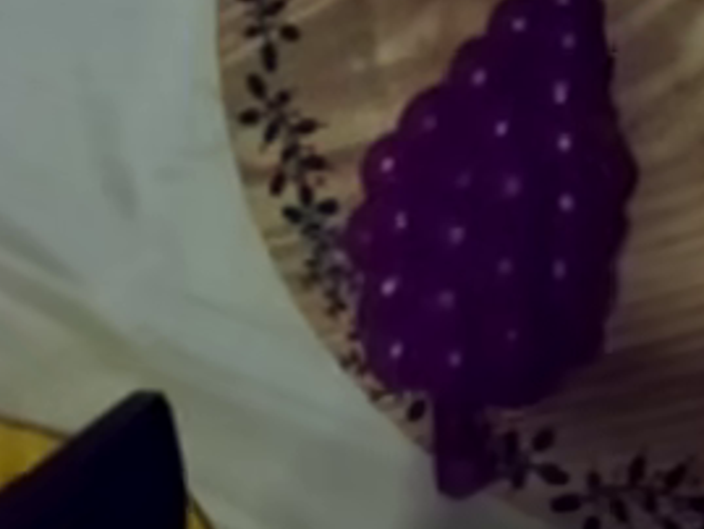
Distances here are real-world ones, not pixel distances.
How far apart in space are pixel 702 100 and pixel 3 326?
30.5cm

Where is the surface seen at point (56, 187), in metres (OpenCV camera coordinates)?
(-0.120, -0.030, 0.399)

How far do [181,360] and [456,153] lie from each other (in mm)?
163

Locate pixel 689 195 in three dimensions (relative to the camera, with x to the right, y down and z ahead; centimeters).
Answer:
(9.2, -1.9, 26.7)

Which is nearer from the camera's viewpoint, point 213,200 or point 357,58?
point 357,58

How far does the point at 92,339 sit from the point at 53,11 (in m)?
0.13

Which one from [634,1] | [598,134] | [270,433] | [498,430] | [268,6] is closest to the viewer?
[598,134]

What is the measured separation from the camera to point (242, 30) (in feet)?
1.08

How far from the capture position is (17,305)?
0.42m

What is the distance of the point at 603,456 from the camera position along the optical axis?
280mm

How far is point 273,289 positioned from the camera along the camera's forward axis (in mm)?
346

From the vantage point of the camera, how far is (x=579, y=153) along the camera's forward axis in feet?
0.80

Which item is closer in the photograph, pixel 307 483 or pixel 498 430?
pixel 498 430

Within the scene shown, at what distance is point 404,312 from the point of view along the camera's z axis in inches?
10.03

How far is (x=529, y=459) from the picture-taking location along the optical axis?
0.29 m

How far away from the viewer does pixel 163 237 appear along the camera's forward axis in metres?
0.37

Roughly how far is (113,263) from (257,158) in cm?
8.9
